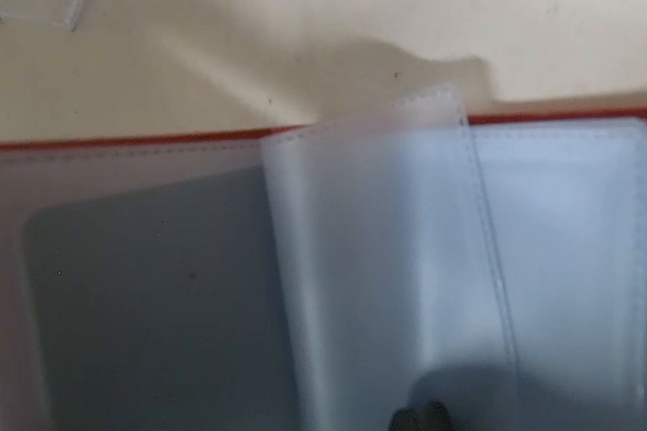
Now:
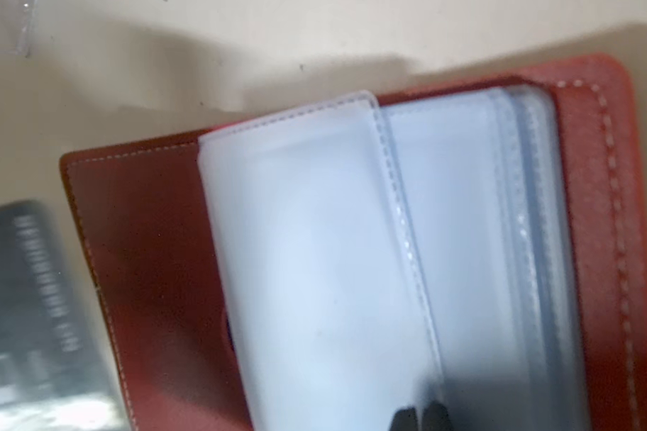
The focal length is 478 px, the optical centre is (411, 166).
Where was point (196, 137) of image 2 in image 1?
[261, 136]
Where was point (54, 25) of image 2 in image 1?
[109, 1]
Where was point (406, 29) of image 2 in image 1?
[532, 47]
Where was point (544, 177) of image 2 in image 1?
out of view
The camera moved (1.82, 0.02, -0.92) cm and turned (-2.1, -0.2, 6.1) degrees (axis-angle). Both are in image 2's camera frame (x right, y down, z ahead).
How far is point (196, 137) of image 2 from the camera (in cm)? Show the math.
Match in image 1: (261, 136)
Lens distortion: small
Without the rotation = (261, 136) rotated by (2.1, 0.2, -6.1) degrees = (259, 135)
Shift in x = 259 - 196 = 63 px
Pixels from centre = 259 - 411 = -152 px
Depth = (focal length * move right - pixels from centre * move ahead) / shift = (478 * 1.82 - (-152) * (-0.92)) / 63 = (869.96 - 139.84) / 63 = 730.12 / 63 = 11.6 cm
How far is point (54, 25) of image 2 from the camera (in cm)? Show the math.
Match in image 1: (109, 1)
Lens distortion: small, but non-square pixels can throw off triangulation
Depth: about 14.8 cm
